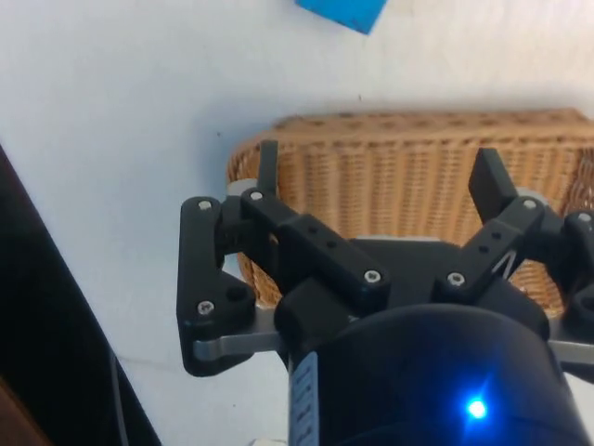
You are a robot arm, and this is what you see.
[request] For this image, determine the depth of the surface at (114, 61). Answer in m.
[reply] approx. 0.407 m
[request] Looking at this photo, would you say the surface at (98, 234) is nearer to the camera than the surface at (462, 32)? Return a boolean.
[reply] false
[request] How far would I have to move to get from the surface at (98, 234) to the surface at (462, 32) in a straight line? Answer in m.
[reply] approx. 0.354 m
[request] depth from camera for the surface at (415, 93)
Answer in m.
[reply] approx. 0.417 m
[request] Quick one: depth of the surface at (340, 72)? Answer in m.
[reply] approx. 0.407 m
